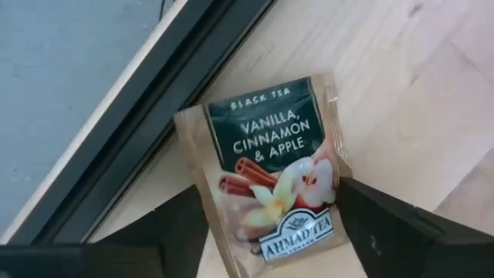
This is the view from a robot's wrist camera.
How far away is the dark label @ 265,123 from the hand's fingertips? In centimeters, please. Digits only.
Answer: 3.6
